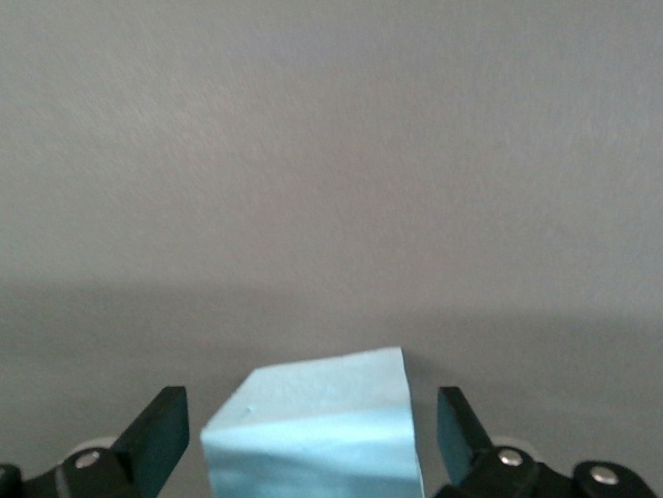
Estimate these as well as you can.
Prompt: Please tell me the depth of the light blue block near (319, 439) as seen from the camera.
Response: 4.7 inches

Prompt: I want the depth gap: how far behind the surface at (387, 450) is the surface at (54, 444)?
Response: 2.7 inches

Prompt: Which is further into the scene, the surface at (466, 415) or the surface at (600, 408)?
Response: the surface at (600, 408)

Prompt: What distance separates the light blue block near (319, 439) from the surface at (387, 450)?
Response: 0.7 inches

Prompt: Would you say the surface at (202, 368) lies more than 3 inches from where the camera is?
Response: yes

